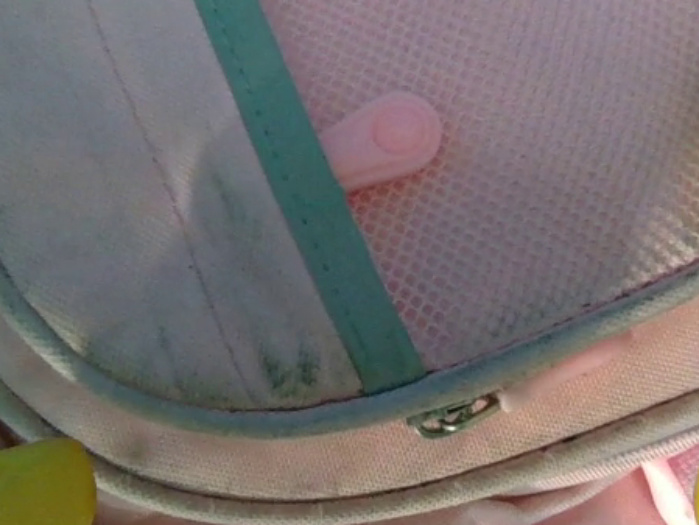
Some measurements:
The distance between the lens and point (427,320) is 3.8 in.
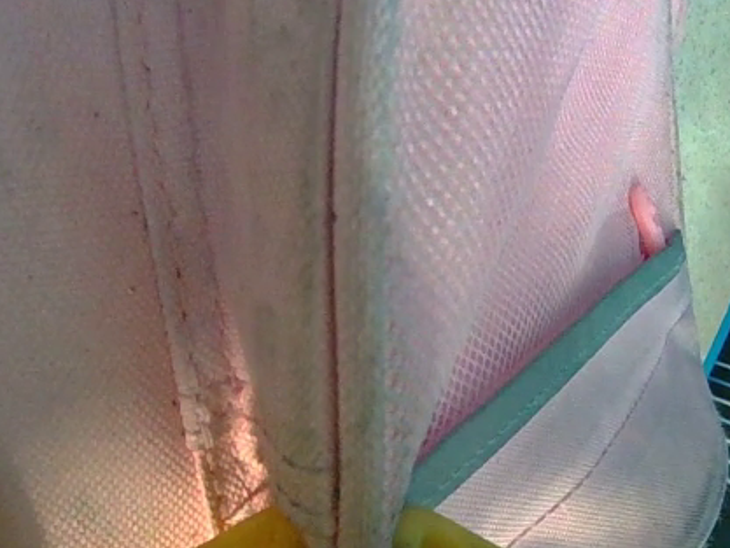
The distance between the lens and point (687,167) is 19.9 in.
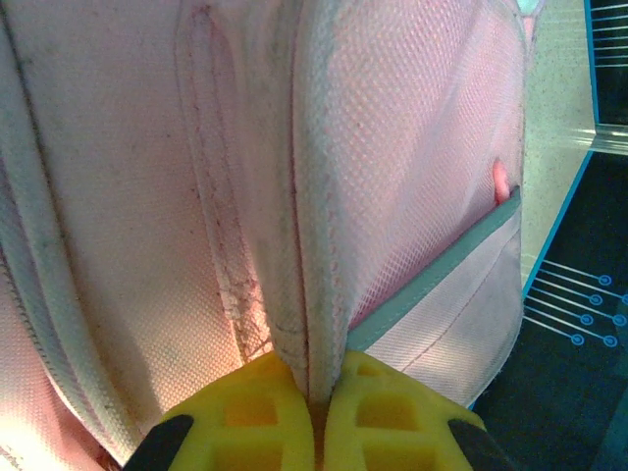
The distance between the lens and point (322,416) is 2.6 in.
